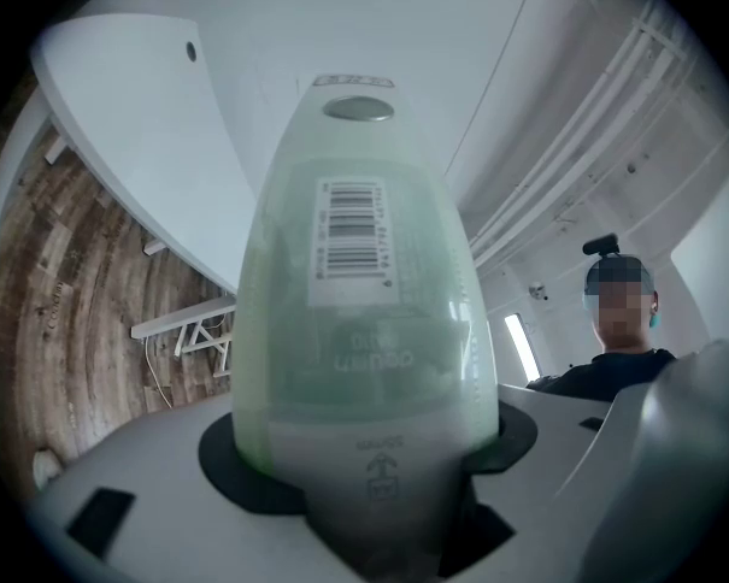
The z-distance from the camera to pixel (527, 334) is 1.60 m.
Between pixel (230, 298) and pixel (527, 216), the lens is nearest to pixel (230, 298).
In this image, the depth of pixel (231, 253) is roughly 0.44 m.
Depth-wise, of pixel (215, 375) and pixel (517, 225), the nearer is pixel (215, 375).
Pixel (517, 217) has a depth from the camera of 1.28 m.
